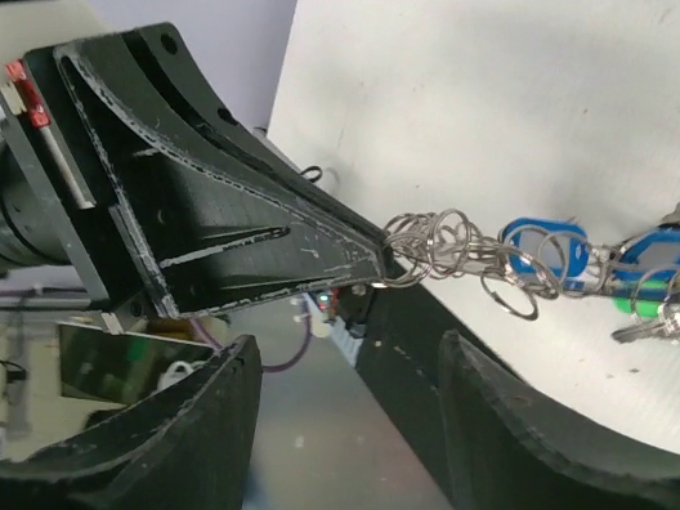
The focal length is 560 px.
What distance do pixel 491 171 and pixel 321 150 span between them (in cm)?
27.7

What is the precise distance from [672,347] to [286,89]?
582 mm

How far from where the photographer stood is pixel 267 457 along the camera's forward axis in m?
0.738

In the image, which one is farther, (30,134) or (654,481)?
(30,134)

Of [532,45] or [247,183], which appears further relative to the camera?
[532,45]

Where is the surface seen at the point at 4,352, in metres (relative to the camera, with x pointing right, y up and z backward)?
(-0.489, -0.142, -0.813)

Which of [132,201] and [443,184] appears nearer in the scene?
[132,201]

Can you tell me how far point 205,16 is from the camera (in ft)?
2.421

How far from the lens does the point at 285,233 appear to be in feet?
0.616

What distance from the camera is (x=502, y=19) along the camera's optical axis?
15.78 inches

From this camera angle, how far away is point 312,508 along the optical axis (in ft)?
2.036

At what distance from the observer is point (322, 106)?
0.642m

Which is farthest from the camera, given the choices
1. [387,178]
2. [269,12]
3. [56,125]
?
[269,12]

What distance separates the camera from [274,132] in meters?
0.764

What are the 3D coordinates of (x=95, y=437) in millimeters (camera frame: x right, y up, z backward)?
(-35, -26, -80)

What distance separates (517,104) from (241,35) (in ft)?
1.644

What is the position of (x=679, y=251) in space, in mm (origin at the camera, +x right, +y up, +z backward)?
(166, 2, -267)

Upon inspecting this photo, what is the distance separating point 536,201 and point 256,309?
50.7 cm

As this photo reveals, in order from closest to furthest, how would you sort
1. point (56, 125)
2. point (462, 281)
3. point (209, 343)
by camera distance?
point (56, 125), point (462, 281), point (209, 343)

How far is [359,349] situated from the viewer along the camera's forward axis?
0.543 m

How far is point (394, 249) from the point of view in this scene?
7.28 inches

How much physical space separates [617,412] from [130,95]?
11.41 inches

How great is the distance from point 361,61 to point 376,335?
0.280 m
